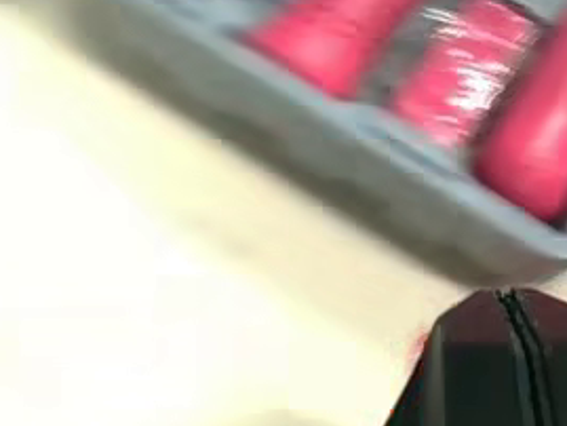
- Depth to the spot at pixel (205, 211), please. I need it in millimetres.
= 149
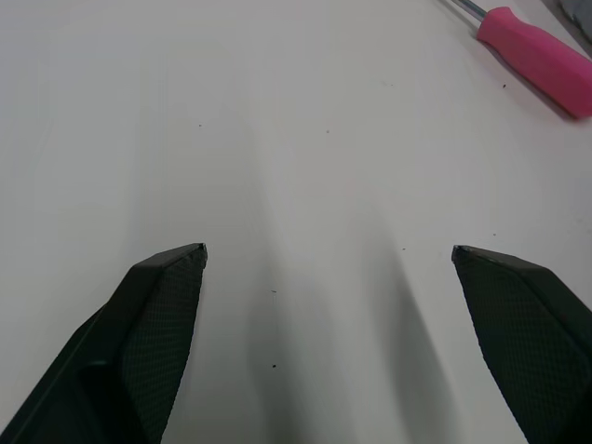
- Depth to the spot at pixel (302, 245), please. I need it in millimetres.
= 124
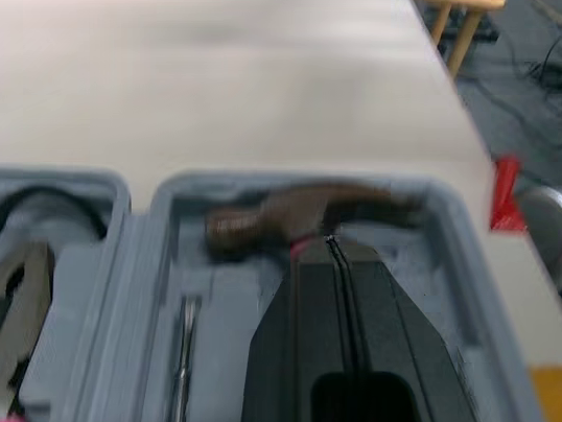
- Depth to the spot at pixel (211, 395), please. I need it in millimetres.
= 118
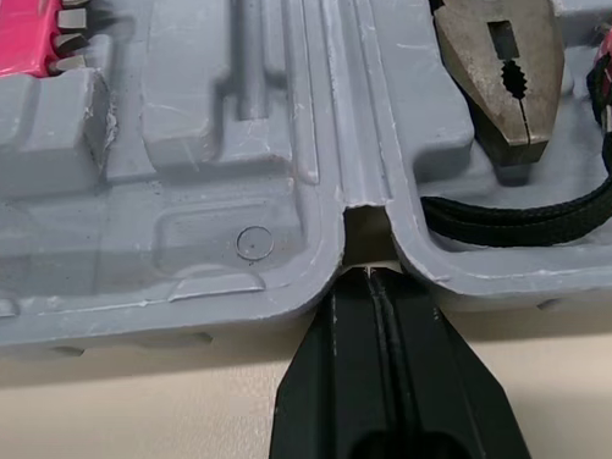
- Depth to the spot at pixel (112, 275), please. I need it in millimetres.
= 99
